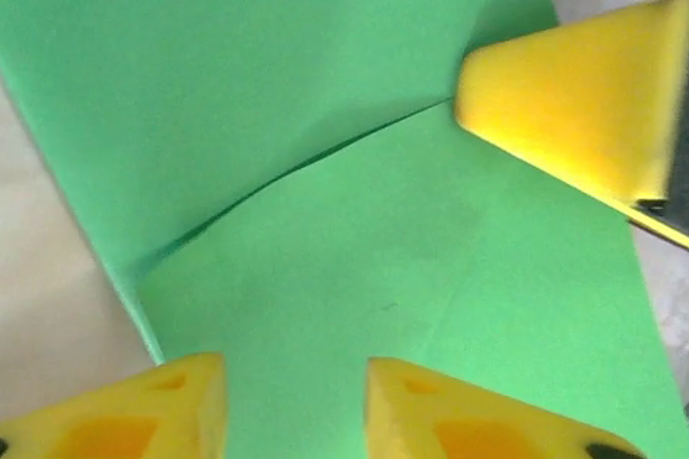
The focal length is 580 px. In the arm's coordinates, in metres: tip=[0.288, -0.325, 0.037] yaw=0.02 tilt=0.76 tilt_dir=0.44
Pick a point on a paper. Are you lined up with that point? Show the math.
Paper: pixel (205, 0)
Going straight down, the gripper lands at: (221, 339)
Offset right in the picture: about -0.003 m
Offset up in the picture: about 0.062 m
Picture right, in the arm's axes = (cos(yaw), sin(yaw)) = (cos(0.02), sin(0.02)) = (1.000, 0.020)
Picture up, in the arm's axes = (-sin(yaw), cos(yaw)) = (-0.020, 1.000)
Move = offset right * picture right + offset up * picture up = -0.003 * (1.000, 0.020) + 0.062 * (-0.020, 1.000) = (-0.004, 0.062) m
Target = tip + move = (0.288, -0.325) + (-0.004, 0.062) = (0.284, -0.263) m
Distance to move = sqrt((-0.004)^2 + 0.062^2) = 0.062 m
Lined up (within 0.02 m)? 0.062 >= 0.02, so no
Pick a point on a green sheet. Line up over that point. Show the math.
Green sheet: pixel (419, 246)
Going straight down, the gripper lands at: (221, 339)
Offset right in the picture: about 0.046 m
Offset up in the picture: about 0.012 m
Picture right, in the arm's axes = (cos(yaw), sin(yaw)) = (cos(0.02), sin(0.02)) = (1.000, 0.020)
Picture up, in the arm's axes = (-sin(yaw), cos(yaw)) = (-0.020, 1.000)
Move = offset right * picture right + offset up * picture up = 0.046 * (1.000, 0.020) + 0.012 * (-0.020, 1.000) = (0.046, 0.013) m
Target = tip + move = (0.288, -0.325) + (0.046, 0.013) = (0.334, -0.312) m
Distance to move = sqrt(0.046^2 + 0.013^2) = 0.048 m
Lined up to begin with (within 0.02 m)? 0.048 >= 0.02, so no
